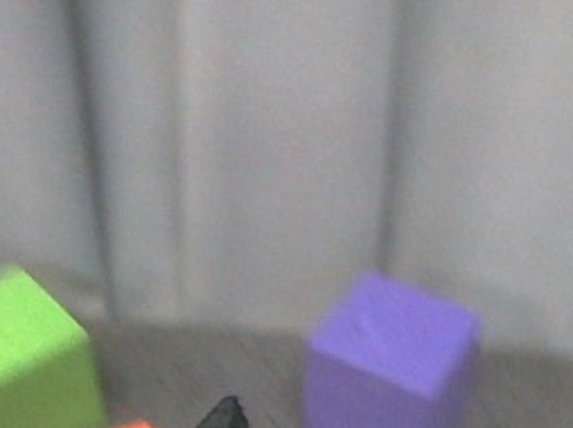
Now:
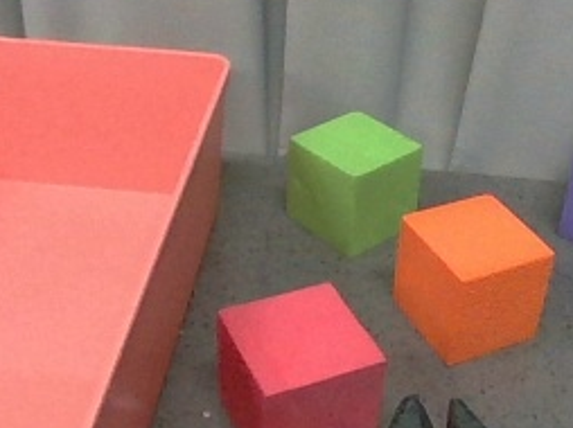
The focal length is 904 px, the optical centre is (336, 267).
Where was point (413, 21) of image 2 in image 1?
[102, 133]
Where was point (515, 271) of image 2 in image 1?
out of view
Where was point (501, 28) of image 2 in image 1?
[210, 149]
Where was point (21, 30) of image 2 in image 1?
out of view
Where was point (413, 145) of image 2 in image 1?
[78, 323]
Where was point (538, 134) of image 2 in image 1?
[292, 279]
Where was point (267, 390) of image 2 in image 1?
out of view
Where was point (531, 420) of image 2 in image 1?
out of view
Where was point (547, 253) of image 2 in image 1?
out of view
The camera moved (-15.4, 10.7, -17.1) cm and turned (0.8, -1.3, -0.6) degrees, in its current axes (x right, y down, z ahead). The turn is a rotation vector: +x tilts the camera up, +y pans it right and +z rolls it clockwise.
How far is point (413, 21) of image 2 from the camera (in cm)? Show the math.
Match in image 1: (102, 133)
Lens distortion: small
With the camera's turn undone = (102, 133) rotated by (-0.8, 1.3, 0.6) degrees = (126, 144)
Disparity in x = 126 − 413 = -287 px
Pixels from centre = 126 − 336 = -210 px
Depth = (focal length × move right − pixels from centre × move ahead) / disparity = (904 × (-15.4) − (-210) × (-17.1)) / (-287) = (-13921.6 − 3591) / (-287) = -17512.6 / (-287) = 61.0 cm
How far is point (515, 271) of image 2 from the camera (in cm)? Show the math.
Match in image 1: out of view, so can't triangulate
Depth by eye ≈ 46.5 cm
